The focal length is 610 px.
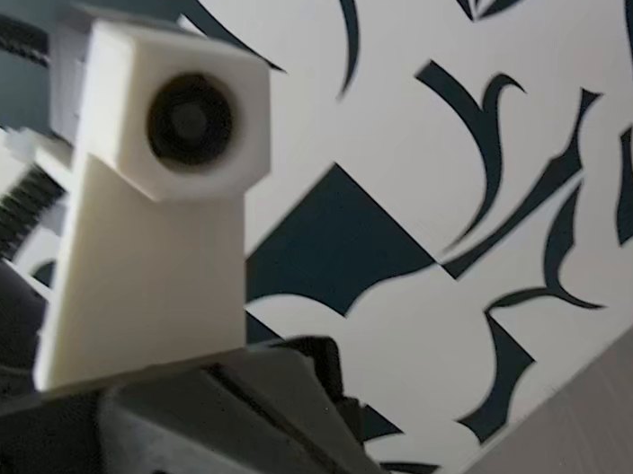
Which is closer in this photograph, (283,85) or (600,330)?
(283,85)

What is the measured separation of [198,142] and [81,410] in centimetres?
5.9

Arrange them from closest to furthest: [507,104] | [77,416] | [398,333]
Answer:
1. [77,416]
2. [507,104]
3. [398,333]

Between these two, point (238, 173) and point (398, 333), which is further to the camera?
point (398, 333)

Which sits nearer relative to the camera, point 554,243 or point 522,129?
point 522,129

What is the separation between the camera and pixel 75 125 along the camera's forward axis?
6.41 inches

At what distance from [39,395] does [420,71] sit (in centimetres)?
44.4

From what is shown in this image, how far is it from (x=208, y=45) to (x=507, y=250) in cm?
48.9

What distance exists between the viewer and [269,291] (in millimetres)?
623

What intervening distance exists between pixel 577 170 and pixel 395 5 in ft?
0.708

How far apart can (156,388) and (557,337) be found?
22.20 inches

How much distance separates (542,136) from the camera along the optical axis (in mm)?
538

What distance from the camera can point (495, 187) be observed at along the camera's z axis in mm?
562

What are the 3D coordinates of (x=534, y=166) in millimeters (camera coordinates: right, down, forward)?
(205, -64, 549)

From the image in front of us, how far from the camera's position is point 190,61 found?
141mm

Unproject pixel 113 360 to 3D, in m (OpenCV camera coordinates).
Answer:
(-0.047, 0.029, 0.164)

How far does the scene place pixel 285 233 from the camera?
598mm

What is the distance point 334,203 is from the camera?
1.910 ft

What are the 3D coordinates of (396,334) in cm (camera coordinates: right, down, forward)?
(8.6, 9.7, 63.2)

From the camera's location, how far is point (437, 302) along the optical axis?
61.3 centimetres

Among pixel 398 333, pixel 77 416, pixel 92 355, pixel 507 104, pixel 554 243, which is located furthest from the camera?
pixel 398 333

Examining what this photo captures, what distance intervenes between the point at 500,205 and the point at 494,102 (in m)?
0.092

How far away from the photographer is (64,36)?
0.535 feet
